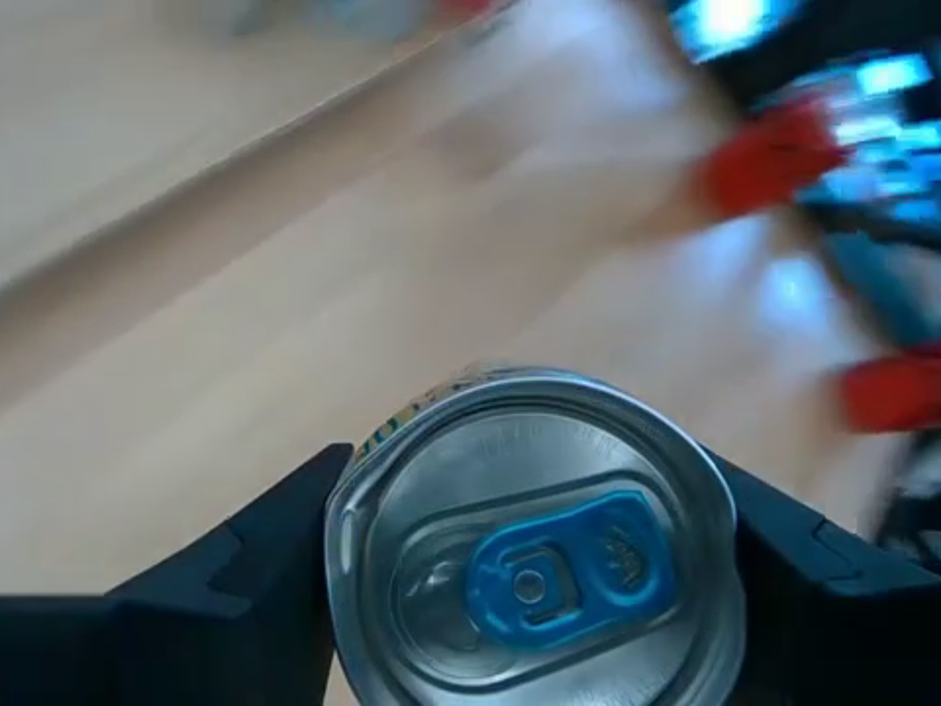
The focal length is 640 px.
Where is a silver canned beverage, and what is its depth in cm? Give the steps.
Position in the image: (532, 579)
Edge pixels: (326, 537), (732, 537)
Size in pixels = 732 − 326 = 406 px
Physical size ≈ 4.8 cm
Distance = focal length × physical size / size in pixels = 640 × 4.8 / 406 = 7.6 cm
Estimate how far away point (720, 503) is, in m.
0.077
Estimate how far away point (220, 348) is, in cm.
32.3
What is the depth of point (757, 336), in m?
0.521
